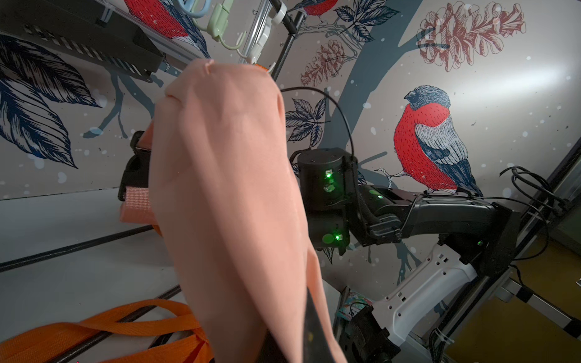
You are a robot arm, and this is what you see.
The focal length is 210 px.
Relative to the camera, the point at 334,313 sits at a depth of 0.612 m.
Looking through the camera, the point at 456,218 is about 0.317 m away.
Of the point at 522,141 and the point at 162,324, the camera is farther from the point at 522,141.
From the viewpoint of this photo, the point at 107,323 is 0.319 m away.
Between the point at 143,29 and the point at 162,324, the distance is 0.575 m.
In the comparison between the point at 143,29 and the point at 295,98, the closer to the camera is the point at 143,29.
